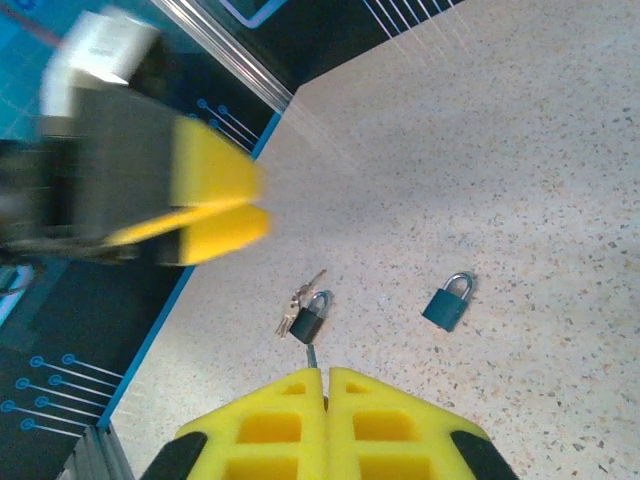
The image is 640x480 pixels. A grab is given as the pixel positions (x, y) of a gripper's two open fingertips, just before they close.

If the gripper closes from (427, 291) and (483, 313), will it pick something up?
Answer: Yes

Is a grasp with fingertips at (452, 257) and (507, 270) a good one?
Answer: No

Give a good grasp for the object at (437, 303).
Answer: [[431, 290], [480, 314]]

